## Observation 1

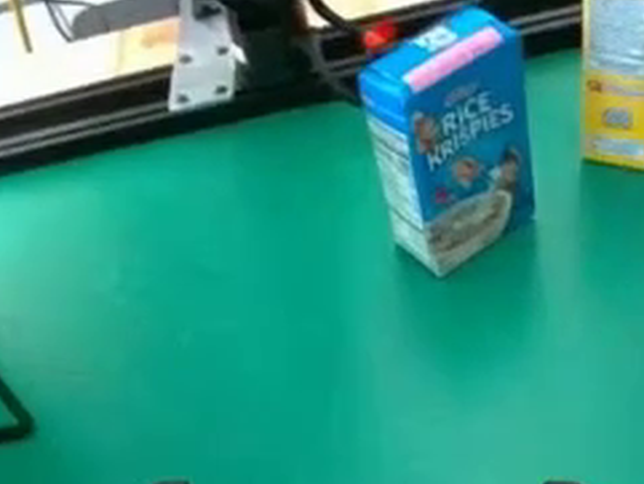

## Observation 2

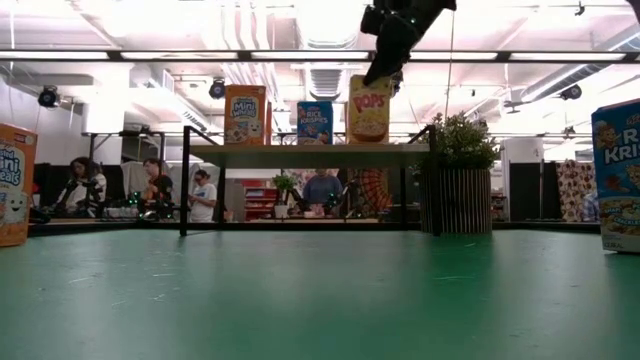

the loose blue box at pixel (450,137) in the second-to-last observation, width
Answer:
3 inches
